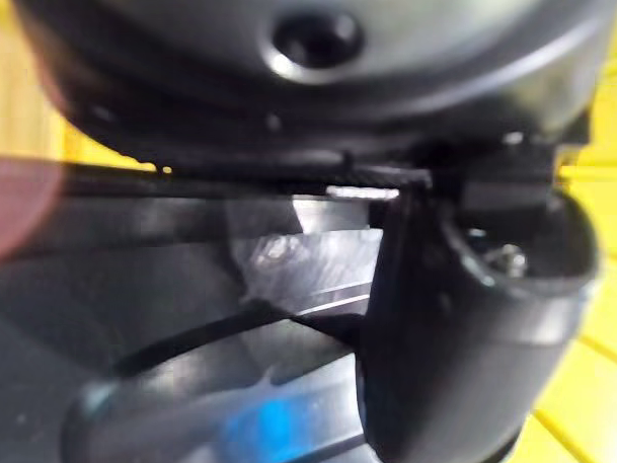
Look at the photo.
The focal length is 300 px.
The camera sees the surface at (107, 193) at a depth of 7.4 centimeters.
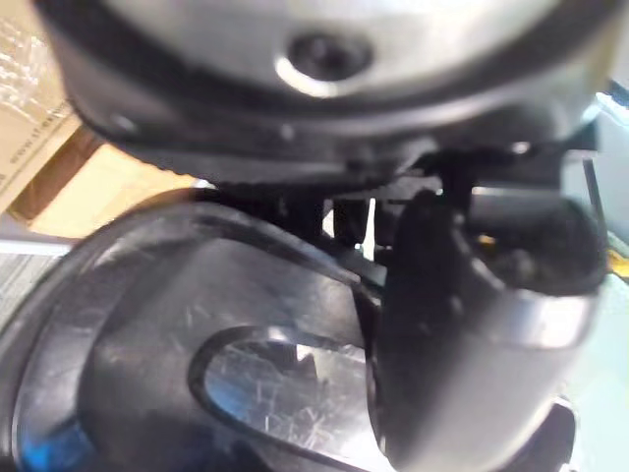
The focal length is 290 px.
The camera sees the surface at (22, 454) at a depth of 9.1 centimeters.
